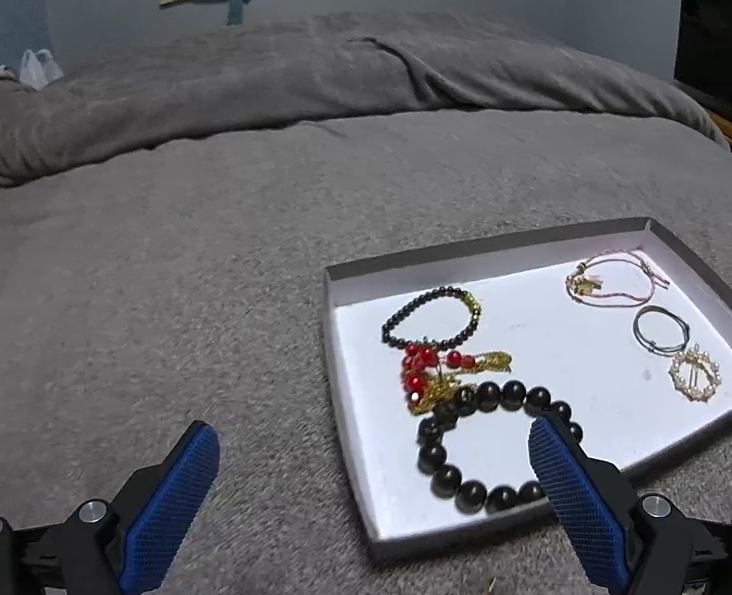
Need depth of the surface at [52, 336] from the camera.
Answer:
29.0 centimeters
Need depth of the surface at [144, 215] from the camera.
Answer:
44.1 centimeters
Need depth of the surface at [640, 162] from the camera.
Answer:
48.4 centimeters
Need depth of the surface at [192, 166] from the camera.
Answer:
53.2 centimeters
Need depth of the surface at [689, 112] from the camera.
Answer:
65.1 centimeters
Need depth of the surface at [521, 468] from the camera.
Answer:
19.0 centimeters
